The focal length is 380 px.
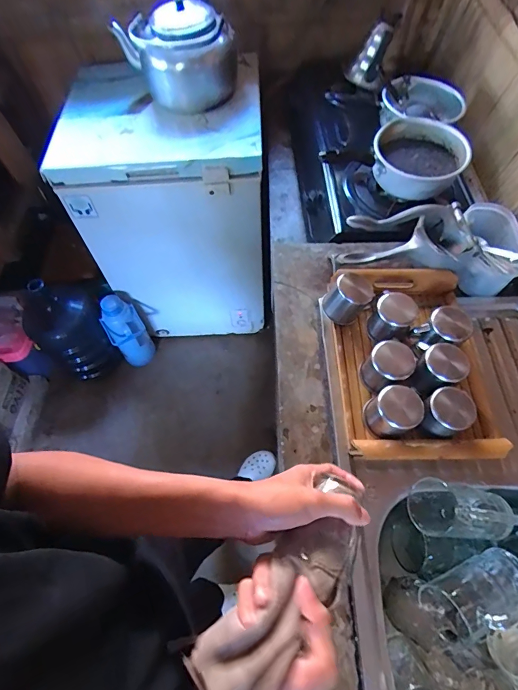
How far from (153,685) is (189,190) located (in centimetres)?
105.9

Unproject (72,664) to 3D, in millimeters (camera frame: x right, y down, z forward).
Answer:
(-124, 213, 239)

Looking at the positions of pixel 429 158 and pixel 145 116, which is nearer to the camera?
pixel 429 158

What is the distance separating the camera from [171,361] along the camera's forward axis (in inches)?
65.11

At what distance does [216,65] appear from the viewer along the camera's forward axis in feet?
3.37

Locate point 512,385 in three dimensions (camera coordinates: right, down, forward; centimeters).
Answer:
(42.3, 7.0, 64.9)

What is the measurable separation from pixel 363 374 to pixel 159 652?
0.46 metres

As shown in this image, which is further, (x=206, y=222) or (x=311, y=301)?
(x=206, y=222)

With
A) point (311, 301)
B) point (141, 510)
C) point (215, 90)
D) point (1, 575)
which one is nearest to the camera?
point (1, 575)

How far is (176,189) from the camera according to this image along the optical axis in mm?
1072

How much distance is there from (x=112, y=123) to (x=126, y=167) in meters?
0.17

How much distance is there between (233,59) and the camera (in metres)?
1.04

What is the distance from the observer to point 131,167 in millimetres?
1005

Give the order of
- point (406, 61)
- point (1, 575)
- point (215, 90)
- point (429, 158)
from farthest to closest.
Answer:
point (406, 61), point (215, 90), point (429, 158), point (1, 575)

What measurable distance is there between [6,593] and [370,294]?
0.58 metres

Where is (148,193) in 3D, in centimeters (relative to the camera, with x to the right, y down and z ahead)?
(-31.6, -42.8, 108.5)

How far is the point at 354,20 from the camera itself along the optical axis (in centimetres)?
119.7

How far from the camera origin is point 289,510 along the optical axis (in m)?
0.34

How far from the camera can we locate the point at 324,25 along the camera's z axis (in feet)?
3.81

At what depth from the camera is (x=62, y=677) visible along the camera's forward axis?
8.90 inches

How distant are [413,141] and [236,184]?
0.44 metres

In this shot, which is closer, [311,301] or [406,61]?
[311,301]

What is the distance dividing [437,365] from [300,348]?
8.57 inches
